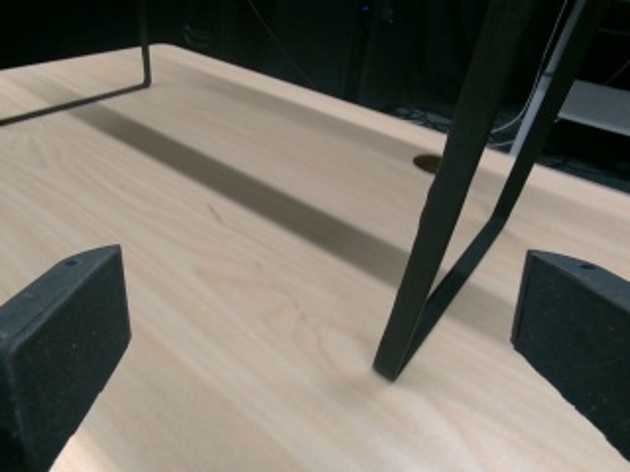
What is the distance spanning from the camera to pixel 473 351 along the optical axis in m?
0.24

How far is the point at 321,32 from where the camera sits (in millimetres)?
1939

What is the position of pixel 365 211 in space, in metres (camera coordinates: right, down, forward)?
(0.039, -0.019, 0.341)

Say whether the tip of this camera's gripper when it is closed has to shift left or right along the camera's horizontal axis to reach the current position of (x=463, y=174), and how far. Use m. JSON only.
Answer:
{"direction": "right", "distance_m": 0.053}

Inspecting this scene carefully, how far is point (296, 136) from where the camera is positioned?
0.45 meters

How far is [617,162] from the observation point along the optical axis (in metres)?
1.89

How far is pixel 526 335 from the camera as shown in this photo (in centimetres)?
9.2

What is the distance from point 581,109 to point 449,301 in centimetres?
159.0

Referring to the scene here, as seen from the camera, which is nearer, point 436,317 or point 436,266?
point 436,266

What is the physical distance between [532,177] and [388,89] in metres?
2.19

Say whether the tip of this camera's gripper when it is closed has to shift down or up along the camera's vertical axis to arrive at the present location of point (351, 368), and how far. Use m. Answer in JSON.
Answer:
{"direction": "down", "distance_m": 0.060}

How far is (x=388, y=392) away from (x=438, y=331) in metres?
0.05

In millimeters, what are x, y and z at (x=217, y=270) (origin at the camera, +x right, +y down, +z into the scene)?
(-61, 21, 263)

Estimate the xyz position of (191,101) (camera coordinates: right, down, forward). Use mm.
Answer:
(-145, -159, 494)

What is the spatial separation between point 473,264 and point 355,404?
143mm

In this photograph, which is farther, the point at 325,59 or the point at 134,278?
the point at 325,59

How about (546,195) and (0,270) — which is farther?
(546,195)

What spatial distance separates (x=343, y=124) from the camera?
487 mm

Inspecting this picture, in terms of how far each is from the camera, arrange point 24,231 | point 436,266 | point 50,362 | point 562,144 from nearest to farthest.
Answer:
point 50,362 < point 436,266 < point 24,231 < point 562,144

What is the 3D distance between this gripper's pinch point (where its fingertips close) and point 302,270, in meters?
0.16

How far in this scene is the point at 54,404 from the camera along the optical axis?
0.06 metres

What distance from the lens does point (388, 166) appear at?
0.41 meters

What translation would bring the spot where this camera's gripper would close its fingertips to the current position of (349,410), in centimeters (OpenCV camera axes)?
(1.6, 7.4, 8.6)

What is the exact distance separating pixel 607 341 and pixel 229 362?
0.557 ft

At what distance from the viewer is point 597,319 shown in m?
0.08

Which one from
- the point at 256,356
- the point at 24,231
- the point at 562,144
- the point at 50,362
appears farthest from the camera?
the point at 562,144

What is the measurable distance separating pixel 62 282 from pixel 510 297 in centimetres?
26.9
